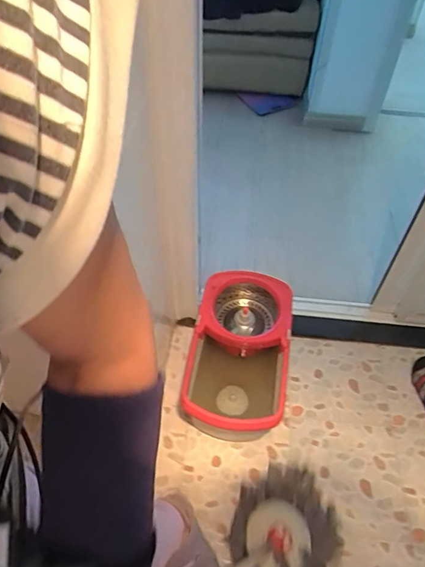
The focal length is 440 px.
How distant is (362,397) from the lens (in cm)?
134.5

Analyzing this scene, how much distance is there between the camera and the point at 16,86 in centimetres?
12.8

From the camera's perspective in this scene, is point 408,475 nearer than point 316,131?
Yes

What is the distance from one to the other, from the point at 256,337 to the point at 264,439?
1.030 ft

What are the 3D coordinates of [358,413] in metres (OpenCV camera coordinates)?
(0.436, 0.389, 1.319)

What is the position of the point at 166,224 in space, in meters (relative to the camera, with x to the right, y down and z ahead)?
(-0.116, -0.147, 1.099)

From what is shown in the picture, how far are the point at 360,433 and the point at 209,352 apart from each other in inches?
19.97

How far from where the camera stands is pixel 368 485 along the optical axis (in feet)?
3.928

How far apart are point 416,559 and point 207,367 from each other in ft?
2.405

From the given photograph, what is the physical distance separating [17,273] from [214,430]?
1207 mm

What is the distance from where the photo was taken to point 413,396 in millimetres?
1325

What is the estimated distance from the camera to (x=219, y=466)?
1.238 m

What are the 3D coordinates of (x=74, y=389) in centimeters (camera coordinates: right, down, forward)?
(-9.5, 7.3, 30.3)

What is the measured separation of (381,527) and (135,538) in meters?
1.024

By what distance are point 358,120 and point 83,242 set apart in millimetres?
2359

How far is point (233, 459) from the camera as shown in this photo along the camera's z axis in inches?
49.27

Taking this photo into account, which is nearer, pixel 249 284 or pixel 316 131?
pixel 249 284

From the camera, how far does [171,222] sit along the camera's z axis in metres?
1.110

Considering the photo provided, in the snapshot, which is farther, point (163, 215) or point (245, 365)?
point (245, 365)

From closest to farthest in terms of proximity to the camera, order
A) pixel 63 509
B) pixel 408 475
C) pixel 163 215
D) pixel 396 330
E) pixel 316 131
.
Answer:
pixel 63 509 → pixel 163 215 → pixel 408 475 → pixel 396 330 → pixel 316 131

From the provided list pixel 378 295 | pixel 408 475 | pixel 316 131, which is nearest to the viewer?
pixel 408 475

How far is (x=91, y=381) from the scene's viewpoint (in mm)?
300

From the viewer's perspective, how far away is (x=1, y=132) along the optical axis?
130mm
